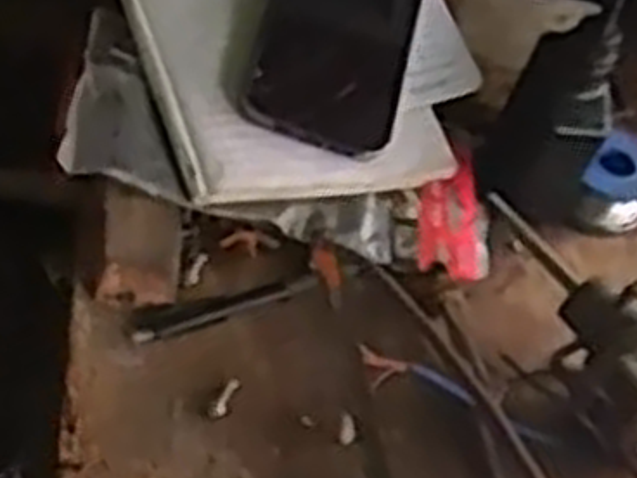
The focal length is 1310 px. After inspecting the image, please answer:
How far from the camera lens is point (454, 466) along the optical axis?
0.651 meters

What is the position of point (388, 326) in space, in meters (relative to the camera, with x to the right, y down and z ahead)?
(0.034, 0.044, 0.682)

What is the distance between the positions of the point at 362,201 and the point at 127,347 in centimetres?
15.6

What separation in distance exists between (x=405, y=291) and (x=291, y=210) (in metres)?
0.073

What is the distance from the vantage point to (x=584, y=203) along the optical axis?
2.544ft

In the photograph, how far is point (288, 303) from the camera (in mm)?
681

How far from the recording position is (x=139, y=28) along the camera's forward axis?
2.361 ft

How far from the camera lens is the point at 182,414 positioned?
63.3 cm

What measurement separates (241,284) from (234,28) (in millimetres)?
144

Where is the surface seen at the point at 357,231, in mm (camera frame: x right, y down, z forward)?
(19, -4, 716)

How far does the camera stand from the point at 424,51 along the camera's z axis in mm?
752

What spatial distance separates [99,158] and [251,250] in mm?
100

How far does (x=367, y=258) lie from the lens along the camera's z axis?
714mm

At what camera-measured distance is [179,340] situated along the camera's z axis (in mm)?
654

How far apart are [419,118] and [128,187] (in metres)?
0.171

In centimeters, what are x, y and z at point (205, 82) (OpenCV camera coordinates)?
(-6.1, -8.3, 71.0)

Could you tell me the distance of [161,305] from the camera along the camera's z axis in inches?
25.93

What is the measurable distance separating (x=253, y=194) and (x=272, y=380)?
0.099 meters
